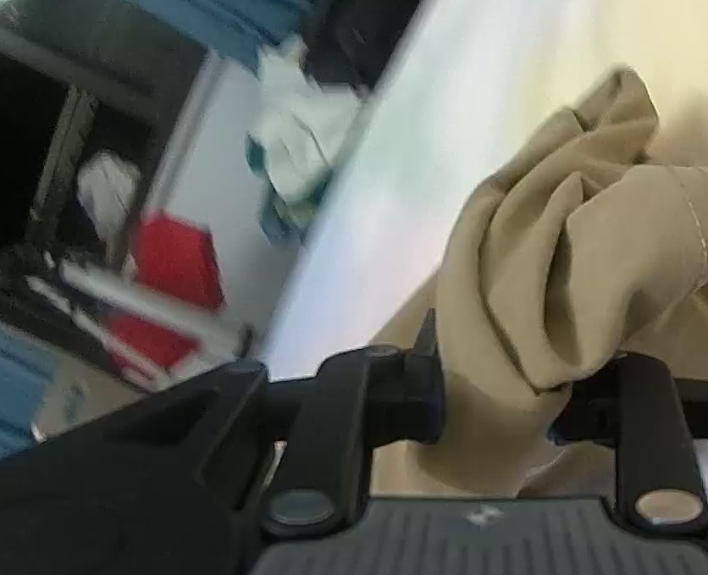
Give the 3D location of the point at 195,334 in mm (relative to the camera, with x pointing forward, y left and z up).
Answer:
(1211, 312, -98)

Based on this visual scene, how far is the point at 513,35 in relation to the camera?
371 mm

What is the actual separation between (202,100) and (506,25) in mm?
1332

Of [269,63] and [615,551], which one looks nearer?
[615,551]

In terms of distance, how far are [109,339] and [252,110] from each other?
2.348ft

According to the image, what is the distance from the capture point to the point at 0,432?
179.7 centimetres

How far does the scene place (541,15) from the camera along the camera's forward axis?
345 mm

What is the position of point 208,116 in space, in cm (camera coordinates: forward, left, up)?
(159.5, 39.4, 43.3)

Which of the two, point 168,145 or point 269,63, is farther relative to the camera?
point 168,145

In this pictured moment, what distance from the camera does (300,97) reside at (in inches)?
45.63

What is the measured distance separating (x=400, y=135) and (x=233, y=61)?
1.199 meters

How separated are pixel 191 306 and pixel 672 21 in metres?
1.273

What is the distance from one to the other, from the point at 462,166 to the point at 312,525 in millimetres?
341

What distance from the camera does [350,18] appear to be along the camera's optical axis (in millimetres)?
1067

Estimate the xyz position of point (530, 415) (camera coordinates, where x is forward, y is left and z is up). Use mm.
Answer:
(98, -28, -21)

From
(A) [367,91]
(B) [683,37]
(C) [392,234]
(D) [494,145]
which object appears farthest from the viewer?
(A) [367,91]

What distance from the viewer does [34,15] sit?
1.539 metres

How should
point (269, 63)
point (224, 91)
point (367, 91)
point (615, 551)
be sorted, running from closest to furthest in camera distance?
point (615, 551) < point (367, 91) < point (269, 63) < point (224, 91)

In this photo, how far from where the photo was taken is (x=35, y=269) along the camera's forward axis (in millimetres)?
1125

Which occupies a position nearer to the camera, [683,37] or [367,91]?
[683,37]

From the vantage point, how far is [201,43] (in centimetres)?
156.4

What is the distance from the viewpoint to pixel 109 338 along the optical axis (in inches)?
48.38

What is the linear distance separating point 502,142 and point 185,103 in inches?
55.25
